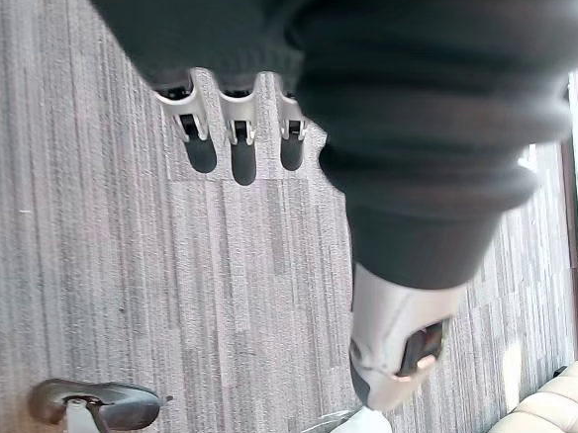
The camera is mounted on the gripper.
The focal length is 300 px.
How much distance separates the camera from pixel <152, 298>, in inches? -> About 20.0 in
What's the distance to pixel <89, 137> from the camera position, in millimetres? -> About 485 mm
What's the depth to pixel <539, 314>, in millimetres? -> About 1247 mm
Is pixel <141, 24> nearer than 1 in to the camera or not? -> No
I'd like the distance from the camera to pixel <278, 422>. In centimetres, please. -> About 60.5 cm
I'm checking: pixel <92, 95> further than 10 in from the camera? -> Yes
